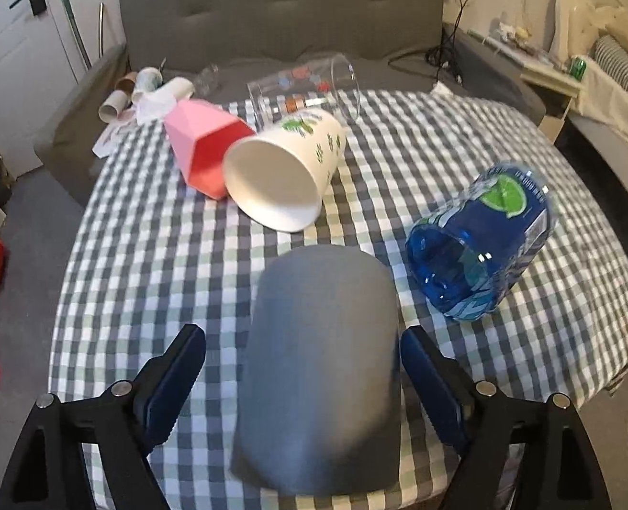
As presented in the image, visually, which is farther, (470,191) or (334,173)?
(334,173)

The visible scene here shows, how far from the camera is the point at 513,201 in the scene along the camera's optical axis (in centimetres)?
14.5

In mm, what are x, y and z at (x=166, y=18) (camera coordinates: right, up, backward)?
(-486, 795, -653)

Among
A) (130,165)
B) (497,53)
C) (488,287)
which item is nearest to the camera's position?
(488,287)

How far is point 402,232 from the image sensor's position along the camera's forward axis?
21.2cm

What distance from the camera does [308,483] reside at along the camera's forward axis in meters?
0.074

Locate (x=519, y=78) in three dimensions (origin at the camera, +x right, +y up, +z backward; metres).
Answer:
(0.639, 0.536, -0.616)

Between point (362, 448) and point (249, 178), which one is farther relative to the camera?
point (249, 178)

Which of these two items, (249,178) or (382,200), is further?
(382,200)

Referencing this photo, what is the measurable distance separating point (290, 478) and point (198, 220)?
19.1 centimetres

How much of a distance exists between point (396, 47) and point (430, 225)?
3.450ft

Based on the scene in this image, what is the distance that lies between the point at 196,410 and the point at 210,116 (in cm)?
20.3

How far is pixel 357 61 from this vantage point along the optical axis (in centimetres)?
84.4

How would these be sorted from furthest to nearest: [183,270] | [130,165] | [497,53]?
[497,53]
[130,165]
[183,270]

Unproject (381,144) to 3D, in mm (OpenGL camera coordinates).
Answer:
(66, 106, -267)

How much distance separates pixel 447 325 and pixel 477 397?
0.371 ft

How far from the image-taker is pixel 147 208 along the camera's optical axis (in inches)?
8.74

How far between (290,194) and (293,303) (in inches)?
4.01

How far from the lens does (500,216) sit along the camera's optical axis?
139mm

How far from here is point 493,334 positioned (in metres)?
0.168

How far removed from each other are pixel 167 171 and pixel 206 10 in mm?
865

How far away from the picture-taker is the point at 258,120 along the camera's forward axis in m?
0.257

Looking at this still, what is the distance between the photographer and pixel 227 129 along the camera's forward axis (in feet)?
0.619
